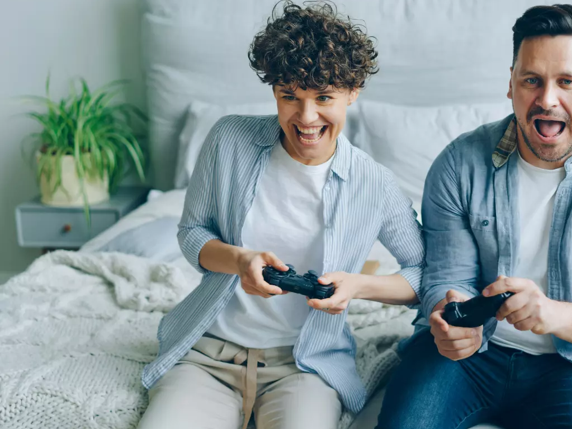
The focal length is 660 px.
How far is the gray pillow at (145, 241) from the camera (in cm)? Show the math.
Edge pixels: (98, 248), (178, 242)
Real size ≈ 24.0 cm
Size in pixels = sqrt((178 - 98)^2 + (248 - 242)^2) = 80 px
Depth = focal length * real size / size in pixels = 660 * 24.0 / 80 = 198.0 cm
